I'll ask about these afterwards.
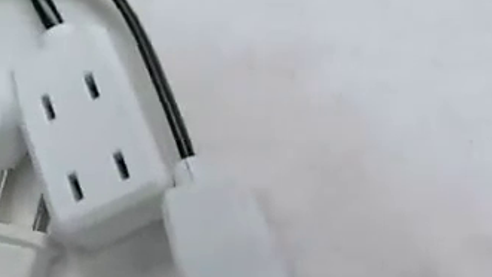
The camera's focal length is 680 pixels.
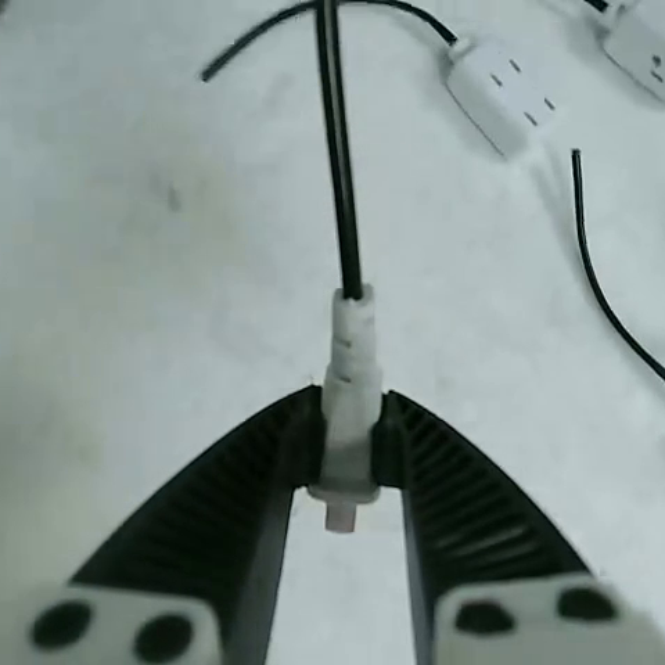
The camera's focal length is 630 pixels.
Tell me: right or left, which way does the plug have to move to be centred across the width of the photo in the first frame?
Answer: Right.
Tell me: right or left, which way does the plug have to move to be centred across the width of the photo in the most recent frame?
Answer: Left.
